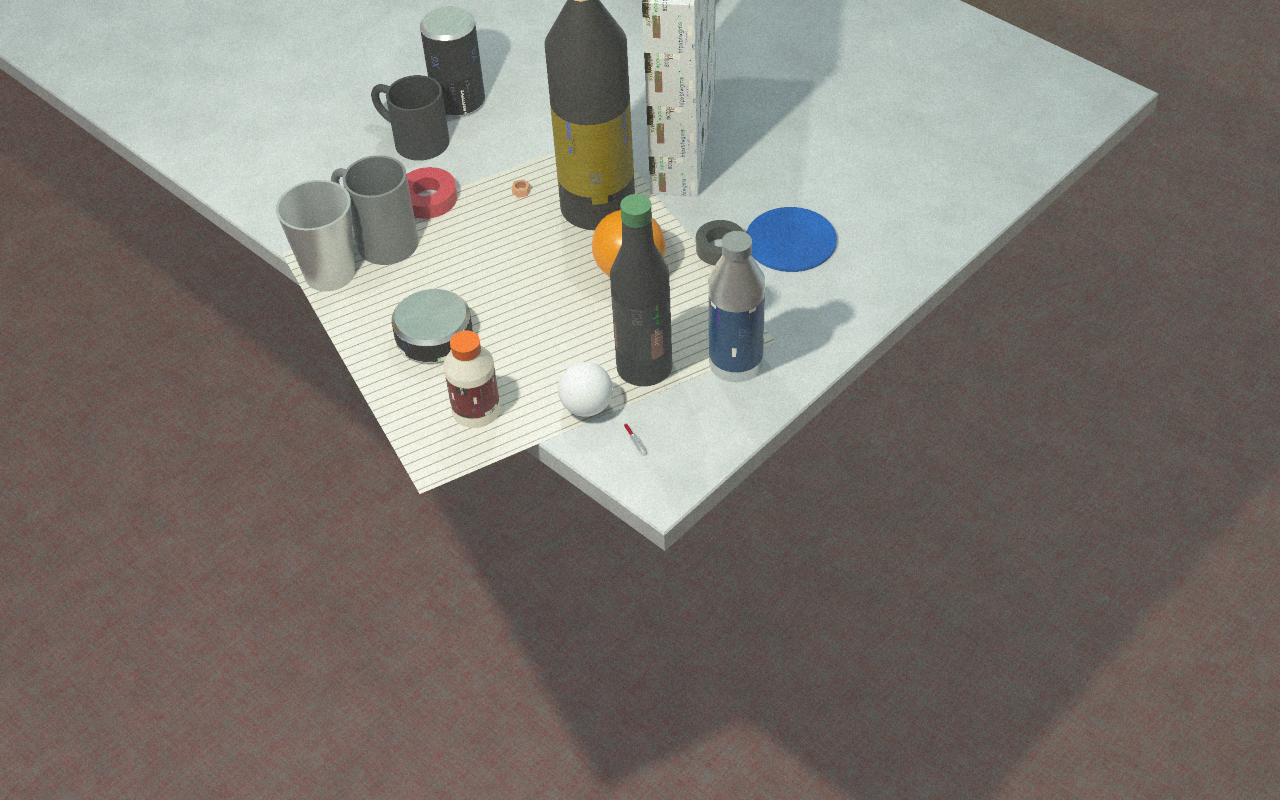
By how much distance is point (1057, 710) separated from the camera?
2.475 metres

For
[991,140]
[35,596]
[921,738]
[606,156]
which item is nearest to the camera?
[606,156]

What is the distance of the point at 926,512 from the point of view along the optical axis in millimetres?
2719

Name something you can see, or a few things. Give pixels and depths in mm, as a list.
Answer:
- bottle (640, 299): 1716 mm
- coaster (792, 239): 1948 mm

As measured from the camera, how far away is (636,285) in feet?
5.598

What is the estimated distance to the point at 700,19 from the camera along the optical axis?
6.178ft

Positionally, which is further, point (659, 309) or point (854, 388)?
point (854, 388)

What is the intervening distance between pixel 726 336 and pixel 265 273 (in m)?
1.583

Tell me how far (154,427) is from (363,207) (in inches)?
45.83

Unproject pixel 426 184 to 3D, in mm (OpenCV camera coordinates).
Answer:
(-252, -254, 2027)

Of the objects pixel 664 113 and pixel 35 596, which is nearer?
pixel 664 113

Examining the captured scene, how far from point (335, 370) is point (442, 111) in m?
1.014

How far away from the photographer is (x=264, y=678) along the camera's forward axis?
2.562 metres

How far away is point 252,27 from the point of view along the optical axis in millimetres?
2258

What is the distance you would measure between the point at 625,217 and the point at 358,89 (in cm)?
64.6

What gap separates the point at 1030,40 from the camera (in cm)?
217.8

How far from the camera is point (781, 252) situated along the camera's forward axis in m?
1.935

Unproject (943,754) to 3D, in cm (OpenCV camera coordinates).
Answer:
(43.0, 50.3, 243.6)
